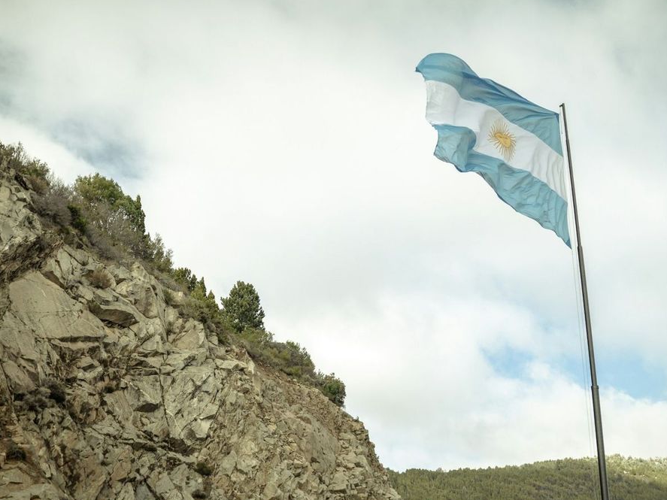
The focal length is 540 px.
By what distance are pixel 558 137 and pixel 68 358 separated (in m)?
12.9

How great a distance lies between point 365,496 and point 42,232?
654 inches

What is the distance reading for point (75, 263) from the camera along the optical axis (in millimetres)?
16441

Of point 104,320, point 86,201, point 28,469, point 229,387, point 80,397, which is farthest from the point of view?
point 86,201

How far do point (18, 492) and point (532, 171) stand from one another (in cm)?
1183

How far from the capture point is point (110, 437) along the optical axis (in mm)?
14019

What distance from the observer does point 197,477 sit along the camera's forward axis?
15855mm

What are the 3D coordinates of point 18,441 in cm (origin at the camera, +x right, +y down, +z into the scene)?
(-652, 397, 1116)

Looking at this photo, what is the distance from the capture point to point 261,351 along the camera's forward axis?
2560 cm

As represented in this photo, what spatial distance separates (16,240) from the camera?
554 inches

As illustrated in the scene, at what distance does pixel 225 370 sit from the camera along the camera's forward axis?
1946 centimetres

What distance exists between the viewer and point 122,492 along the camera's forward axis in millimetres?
13459

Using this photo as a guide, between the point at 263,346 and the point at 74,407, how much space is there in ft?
48.8

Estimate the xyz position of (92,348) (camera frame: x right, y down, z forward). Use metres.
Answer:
(-6.59, 2.70, 14.81)

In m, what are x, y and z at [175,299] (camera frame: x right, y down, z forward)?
(-5.87, 1.86, 20.19)

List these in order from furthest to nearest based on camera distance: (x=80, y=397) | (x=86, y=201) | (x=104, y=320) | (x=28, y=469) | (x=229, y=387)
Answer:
(x=86, y=201), (x=229, y=387), (x=104, y=320), (x=80, y=397), (x=28, y=469)

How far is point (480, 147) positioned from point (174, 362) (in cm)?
1198

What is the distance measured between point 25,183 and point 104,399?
704cm

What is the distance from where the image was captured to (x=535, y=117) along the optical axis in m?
11.3

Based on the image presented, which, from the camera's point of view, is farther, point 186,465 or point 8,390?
point 186,465

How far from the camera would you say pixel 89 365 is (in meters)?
14.5

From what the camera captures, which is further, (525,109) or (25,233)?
(25,233)
